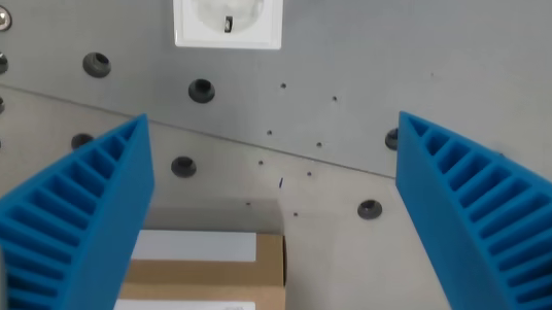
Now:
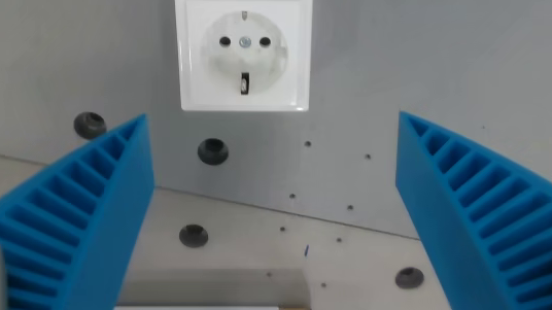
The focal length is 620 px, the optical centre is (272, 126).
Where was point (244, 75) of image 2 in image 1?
[228, 18]
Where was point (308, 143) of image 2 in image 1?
[283, 85]
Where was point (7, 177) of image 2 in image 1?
[24, 109]
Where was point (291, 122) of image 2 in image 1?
[268, 63]
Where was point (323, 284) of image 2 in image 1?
[296, 214]
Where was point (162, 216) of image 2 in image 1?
[156, 148]
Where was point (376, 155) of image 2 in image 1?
[341, 97]
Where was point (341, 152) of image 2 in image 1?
[311, 94]
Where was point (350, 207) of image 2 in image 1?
[319, 144]
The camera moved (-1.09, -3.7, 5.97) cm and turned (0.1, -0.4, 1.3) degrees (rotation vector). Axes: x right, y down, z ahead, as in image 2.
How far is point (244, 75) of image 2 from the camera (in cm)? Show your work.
Match in image 1: (228, 18)
Lens distortion: small
Without the rotation = (228, 18) rotated by (-0.1, 0.4, -1.3) degrees = (230, 20)
Shift in y = 20 - 75 = -55 px
Pixels from centre = 20 - 126 = -106 px
Depth = (focal length · move down - pixels from centre · move ahead) / shift = (620 · (-3.7) - (-106) · 5.97) / (-55) = (-2294 - (-632.82)) / (-55) = -1661.18 / (-55) = 30.2 cm
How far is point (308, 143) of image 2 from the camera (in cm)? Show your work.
Match in image 1: (283, 85)
Lens distortion: small
Without the rotation = (283, 85) rotated by (-0.1, 0.4, -1.3) degrees = (286, 86)
Shift in y = 86 - 143 = -57 px
Pixels from centre = 86 - 126 = -40 px
Depth = (focal length · move down - pixels from centre · move ahead) / shift = (620 · (-3.7) - (-40) · 5.97) / (-57) = (-2294 - (-238.8)) / (-57) = -2055.2 / (-57) = 36.1 cm
